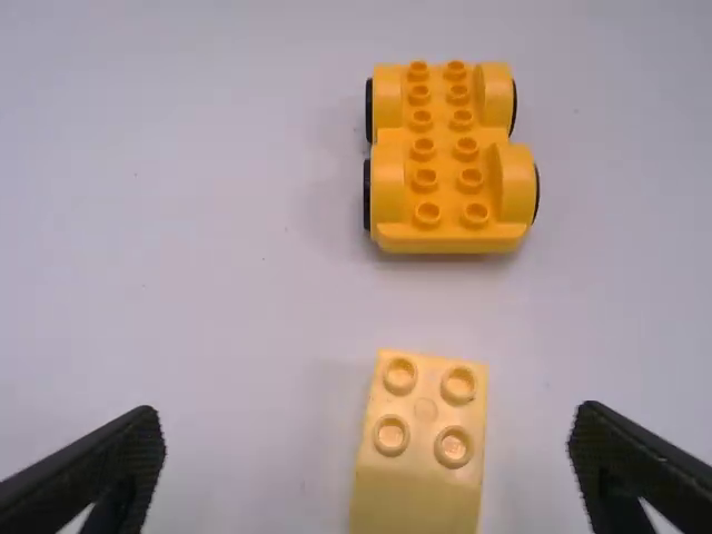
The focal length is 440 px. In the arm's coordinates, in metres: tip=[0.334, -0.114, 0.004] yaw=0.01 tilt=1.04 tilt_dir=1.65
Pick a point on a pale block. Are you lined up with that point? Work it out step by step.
Pale block: pixel (423, 445)
Where the gripper would land if it went straight down: (371, 436)
Gap right in the picture ≈ 0.012 m
Gap up in the picture ≈ -0.002 m
Picture right, in the arm's axes = (cos(yaw), sin(yaw)) = (cos(0.01), sin(0.01)) = (1.000, 0.010)
Picture up, in the arm's axes = (-sin(yaw), cos(yaw)) = (-0.010, 1.000)
Move = gap right * picture right + gap up * picture up = 0.012 * (1.000, 0.010) + (-0.002) * (-0.010, 1.000) = (0.012, -0.002) m
Target = tip + move = (0.334, -0.114) + (0.012, -0.002) = (0.346, -0.116) m
Distance to move = sqrt(0.012^2 + (-0.002)^2) = 0.012 m
Lined up (within 0.02 m)? 0.012 < 0.02, so yes
